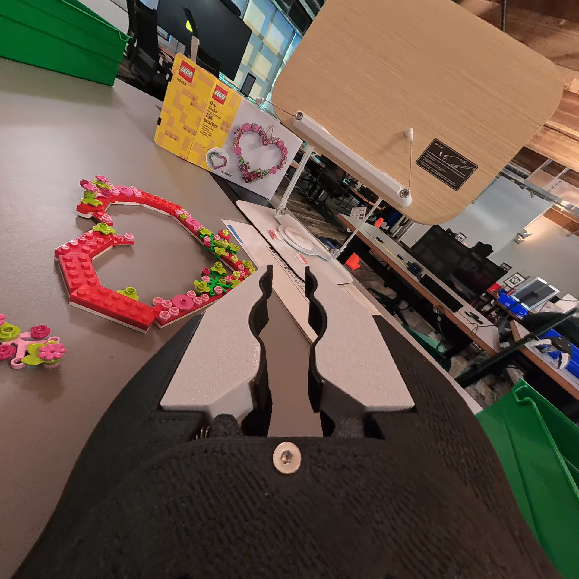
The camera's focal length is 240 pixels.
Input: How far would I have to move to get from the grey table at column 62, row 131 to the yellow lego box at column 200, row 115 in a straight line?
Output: approx. 20.2 cm
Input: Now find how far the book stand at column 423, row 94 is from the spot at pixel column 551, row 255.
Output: approx. 695.5 cm
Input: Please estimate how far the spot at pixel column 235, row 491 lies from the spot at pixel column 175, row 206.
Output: approx. 31.4 cm
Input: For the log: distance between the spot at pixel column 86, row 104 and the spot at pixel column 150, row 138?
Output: approx. 9.5 cm
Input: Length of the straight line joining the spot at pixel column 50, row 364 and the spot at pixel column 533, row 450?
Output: approx. 28.6 cm
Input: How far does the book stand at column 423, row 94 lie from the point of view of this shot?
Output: approx. 33.4 cm
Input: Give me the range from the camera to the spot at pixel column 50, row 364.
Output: approx. 12.5 cm
